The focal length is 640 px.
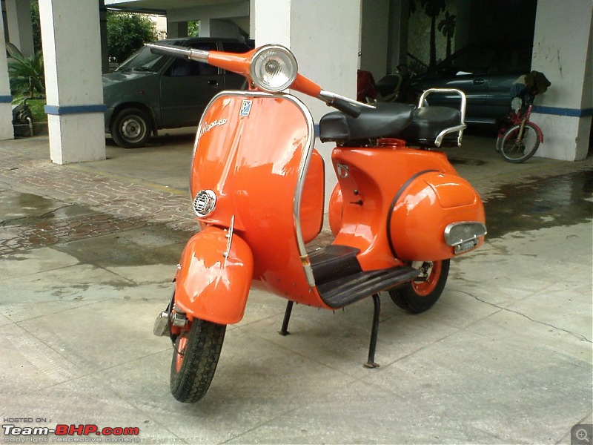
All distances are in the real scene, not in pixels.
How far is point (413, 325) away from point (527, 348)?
656 mm

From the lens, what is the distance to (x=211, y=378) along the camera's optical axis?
270cm

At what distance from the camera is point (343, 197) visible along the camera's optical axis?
3842mm

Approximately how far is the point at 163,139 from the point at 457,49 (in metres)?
7.70

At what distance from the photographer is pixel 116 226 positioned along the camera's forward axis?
19.6 ft

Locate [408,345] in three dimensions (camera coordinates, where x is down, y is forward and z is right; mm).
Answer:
(686, 3566, 628)

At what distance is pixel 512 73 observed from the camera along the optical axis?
35.3ft

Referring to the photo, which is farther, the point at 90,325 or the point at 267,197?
the point at 90,325

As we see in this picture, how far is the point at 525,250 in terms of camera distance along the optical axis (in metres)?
5.28

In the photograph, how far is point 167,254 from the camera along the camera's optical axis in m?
5.14

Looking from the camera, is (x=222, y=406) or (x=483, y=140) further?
(x=483, y=140)

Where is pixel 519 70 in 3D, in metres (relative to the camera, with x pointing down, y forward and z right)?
(-2.60, 10.94, 3.82)

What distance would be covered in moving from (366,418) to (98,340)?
161cm

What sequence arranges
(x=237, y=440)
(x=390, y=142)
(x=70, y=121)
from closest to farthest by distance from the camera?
(x=237, y=440) < (x=390, y=142) < (x=70, y=121)

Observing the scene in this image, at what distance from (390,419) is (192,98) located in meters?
9.00

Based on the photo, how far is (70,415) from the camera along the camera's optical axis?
2811 millimetres

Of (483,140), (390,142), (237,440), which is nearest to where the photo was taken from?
(237,440)

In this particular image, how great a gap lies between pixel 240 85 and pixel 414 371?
31.8ft

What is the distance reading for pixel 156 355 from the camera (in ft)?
11.0

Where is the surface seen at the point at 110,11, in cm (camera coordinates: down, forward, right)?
(-798, 2412, -702)

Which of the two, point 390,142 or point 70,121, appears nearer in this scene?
point 390,142

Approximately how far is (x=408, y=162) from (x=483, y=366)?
46.5 inches

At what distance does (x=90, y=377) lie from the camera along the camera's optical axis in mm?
3131
